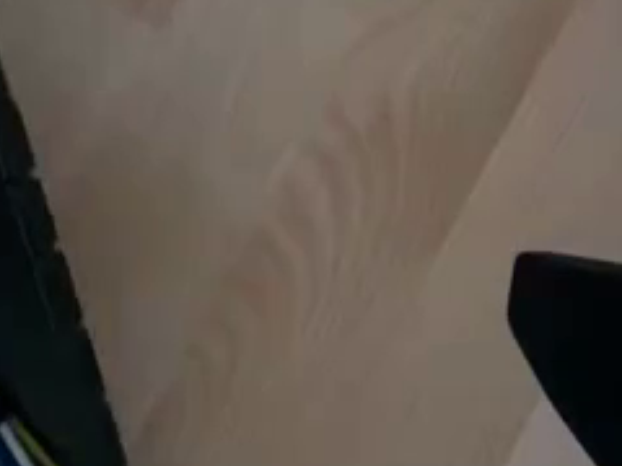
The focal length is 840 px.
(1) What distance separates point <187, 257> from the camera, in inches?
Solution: 7.6
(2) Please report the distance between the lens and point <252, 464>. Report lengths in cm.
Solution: 20.3
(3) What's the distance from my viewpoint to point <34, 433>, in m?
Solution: 0.177
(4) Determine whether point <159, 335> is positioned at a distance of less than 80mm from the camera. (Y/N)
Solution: N
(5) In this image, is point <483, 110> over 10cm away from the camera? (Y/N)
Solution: Y
